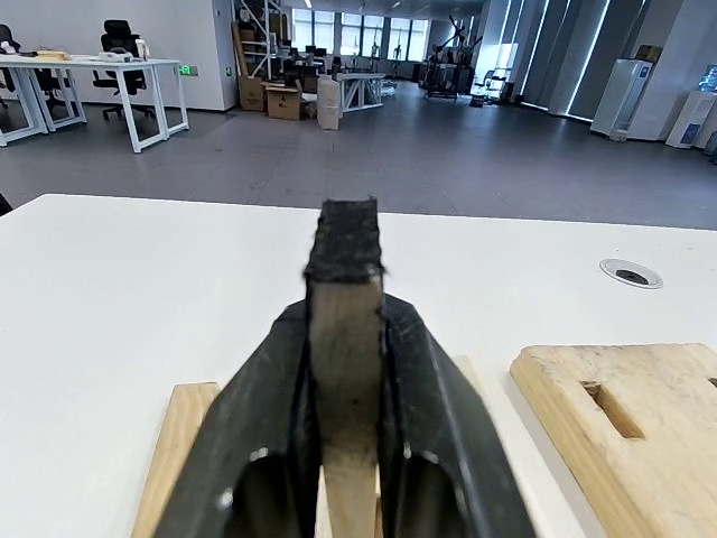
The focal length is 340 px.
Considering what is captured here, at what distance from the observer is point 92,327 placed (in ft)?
0.79

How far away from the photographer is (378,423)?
6.7cm

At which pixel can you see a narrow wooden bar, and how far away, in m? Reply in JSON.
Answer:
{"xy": [342, 337], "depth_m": 0.061}

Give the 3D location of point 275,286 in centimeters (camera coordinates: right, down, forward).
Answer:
(-7.3, 0.0, 29.8)

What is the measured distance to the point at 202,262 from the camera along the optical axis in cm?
32.1

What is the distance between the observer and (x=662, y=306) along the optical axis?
12.42 inches

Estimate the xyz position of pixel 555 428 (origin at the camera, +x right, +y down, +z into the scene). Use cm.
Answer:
(10.8, 7.7, 18.6)

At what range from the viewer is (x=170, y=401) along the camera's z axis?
0.18 metres

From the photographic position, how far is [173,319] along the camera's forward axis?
25.4 cm

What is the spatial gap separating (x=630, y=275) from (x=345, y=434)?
41.1 cm

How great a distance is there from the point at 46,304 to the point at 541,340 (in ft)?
1.25

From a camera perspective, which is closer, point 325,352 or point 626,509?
point 325,352

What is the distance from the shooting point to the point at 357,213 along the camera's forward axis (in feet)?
0.24

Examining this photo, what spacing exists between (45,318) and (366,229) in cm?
29.1

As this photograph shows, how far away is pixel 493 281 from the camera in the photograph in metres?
0.33

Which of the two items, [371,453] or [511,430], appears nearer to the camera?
[371,453]

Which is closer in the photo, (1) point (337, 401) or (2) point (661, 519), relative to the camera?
(1) point (337, 401)

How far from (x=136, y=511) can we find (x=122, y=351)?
0.11m
